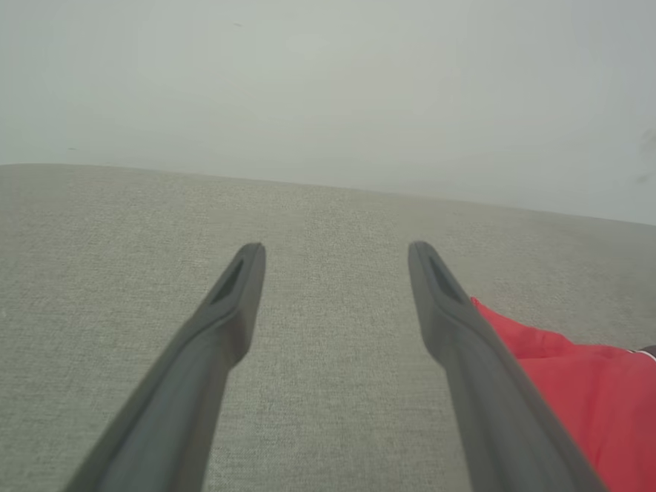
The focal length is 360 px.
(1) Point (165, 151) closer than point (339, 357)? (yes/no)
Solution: no
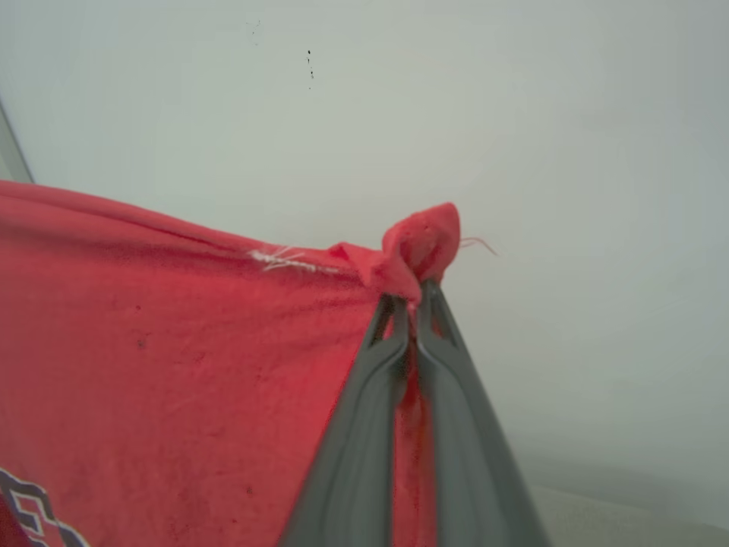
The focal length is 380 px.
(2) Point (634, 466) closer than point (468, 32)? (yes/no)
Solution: no
